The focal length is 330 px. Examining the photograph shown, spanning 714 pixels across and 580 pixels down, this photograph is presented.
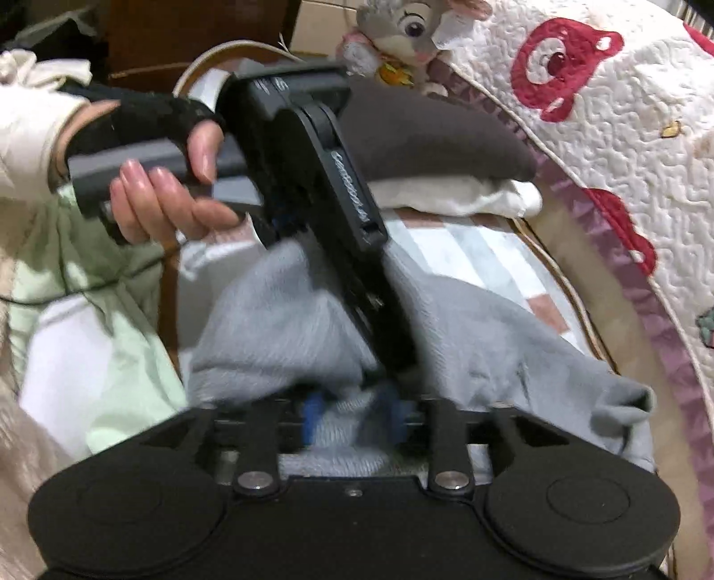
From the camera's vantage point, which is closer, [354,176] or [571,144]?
[354,176]

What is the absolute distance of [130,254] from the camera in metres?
0.272

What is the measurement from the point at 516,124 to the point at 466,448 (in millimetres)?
660

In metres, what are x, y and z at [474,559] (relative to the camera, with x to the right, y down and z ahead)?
(0.019, 0.039, 0.038)

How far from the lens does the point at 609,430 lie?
0.274m

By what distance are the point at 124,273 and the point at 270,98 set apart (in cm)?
23.0

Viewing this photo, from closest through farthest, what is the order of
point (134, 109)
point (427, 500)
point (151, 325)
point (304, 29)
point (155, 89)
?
1. point (427, 500)
2. point (134, 109)
3. point (151, 325)
4. point (155, 89)
5. point (304, 29)

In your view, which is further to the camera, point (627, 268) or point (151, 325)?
point (627, 268)

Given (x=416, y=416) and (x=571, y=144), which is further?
(x=571, y=144)

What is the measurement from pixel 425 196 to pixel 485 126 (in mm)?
139

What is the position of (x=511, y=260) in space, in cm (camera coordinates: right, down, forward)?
(24.5, -7.9, 47.6)

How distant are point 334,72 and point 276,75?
4.1cm

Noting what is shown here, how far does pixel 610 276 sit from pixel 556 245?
124mm

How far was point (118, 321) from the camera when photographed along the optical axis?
24.4 centimetres

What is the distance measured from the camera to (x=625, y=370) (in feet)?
1.319

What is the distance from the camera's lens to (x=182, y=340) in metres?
0.267

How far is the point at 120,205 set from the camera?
135 millimetres

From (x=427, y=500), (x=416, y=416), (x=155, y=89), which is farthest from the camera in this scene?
(x=155, y=89)

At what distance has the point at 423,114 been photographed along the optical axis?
0.353 meters

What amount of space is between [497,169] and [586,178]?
0.183 m

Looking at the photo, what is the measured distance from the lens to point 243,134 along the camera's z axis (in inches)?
6.29

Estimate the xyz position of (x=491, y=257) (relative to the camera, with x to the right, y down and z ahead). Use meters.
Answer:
(0.203, -0.080, 0.461)

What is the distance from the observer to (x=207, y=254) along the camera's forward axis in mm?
326
